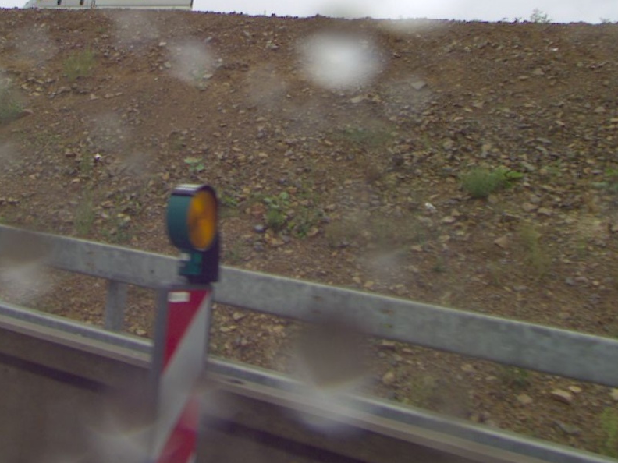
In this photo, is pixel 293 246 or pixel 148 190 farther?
pixel 148 190

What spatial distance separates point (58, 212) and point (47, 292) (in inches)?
73.3

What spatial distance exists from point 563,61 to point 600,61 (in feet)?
1.81

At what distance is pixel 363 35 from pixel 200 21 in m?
3.66

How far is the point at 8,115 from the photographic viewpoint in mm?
12411

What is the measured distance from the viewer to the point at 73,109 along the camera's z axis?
12.5m

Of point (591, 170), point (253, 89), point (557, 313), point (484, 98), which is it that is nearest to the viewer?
point (557, 313)

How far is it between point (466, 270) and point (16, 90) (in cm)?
901

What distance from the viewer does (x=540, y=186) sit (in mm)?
9851

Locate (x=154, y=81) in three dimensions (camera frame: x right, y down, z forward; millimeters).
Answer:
(-2713, -2533, 13190)

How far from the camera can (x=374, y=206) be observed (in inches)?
373

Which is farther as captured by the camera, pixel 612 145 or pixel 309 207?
pixel 612 145

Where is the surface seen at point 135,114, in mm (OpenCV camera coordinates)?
(-2797, -1804, 12073)

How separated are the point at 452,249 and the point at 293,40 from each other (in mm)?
7183

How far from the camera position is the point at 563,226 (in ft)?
29.5

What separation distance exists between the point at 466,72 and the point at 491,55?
61cm

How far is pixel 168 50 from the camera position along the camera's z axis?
14.2 m

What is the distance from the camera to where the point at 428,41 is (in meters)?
13.5

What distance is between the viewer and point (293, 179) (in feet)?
32.8

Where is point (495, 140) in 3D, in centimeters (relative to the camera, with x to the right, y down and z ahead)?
(241, -117, 1073)

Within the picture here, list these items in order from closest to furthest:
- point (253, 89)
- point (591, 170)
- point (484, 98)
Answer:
point (591, 170)
point (484, 98)
point (253, 89)

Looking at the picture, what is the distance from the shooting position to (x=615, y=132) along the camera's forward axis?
1065 cm
